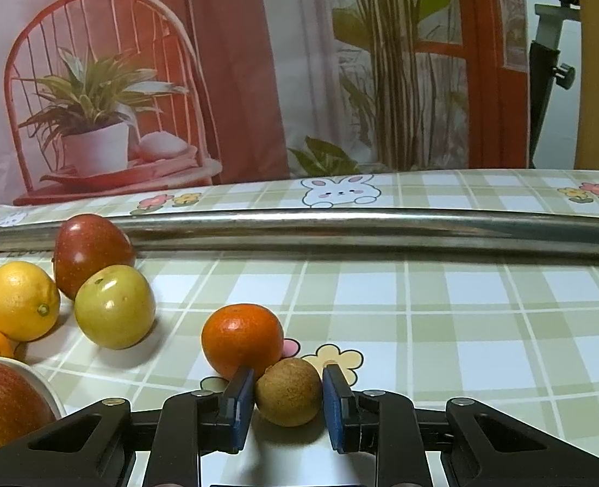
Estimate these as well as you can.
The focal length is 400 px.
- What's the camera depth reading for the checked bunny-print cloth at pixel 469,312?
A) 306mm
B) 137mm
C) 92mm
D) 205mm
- D
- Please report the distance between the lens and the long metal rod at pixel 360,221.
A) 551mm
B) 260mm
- B
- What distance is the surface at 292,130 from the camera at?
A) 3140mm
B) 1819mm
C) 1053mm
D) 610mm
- D
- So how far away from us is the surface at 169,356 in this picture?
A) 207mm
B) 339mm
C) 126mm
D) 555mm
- A
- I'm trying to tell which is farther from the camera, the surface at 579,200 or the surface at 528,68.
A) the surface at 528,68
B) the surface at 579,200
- A
